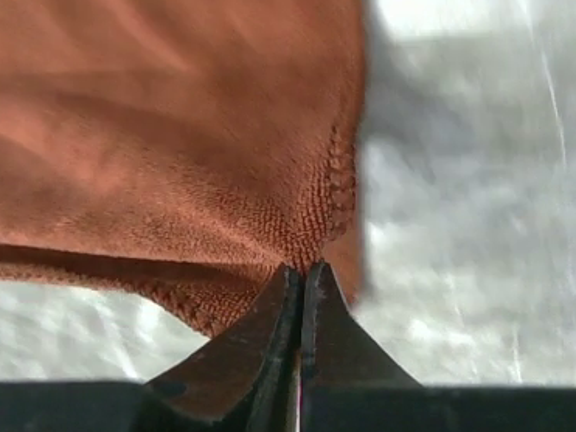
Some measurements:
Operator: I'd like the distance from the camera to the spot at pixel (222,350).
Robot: It's 3.6in away.
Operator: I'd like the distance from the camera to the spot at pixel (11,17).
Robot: It's 8.9in away.
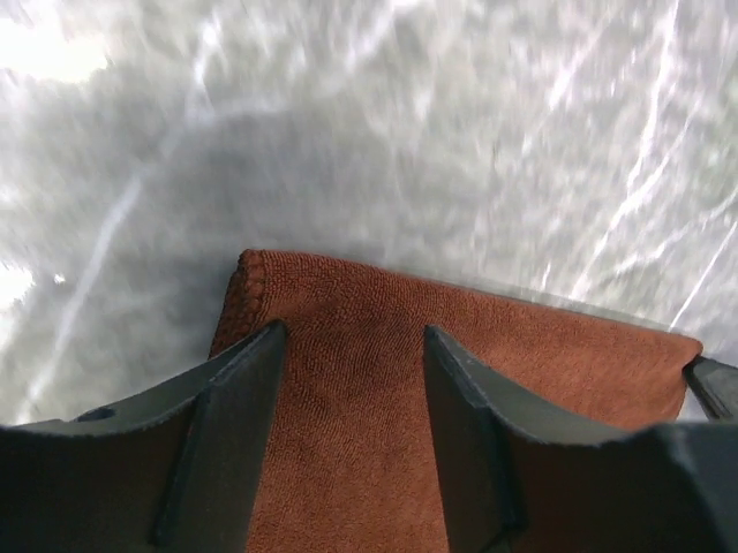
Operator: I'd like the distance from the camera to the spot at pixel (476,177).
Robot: It's 6.9in away.
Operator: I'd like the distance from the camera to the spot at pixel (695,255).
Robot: It's 10.6in away.
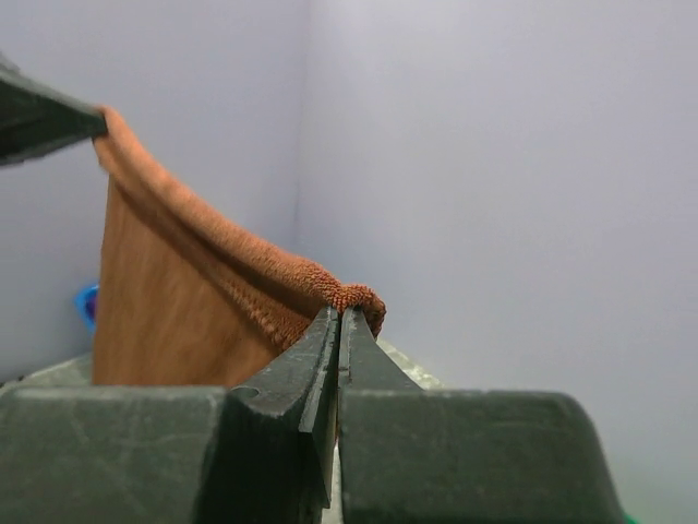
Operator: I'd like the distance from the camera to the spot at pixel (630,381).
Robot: It's 24.8in away.
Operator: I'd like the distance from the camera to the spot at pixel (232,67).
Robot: It's 33.7in away.
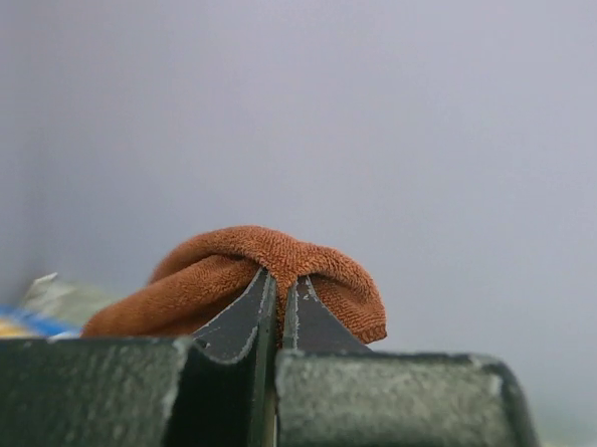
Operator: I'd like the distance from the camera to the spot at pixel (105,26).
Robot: It's 15.2in away.
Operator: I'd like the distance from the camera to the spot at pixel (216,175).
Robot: It's 19.0in away.
